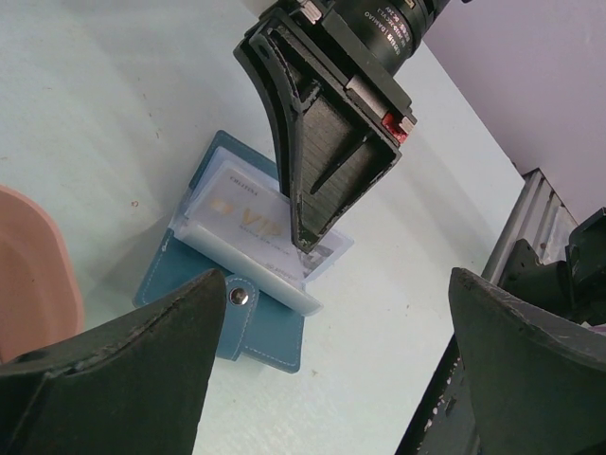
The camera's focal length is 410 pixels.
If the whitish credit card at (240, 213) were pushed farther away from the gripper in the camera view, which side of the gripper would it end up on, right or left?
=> left
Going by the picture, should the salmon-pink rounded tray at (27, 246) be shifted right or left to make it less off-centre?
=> right
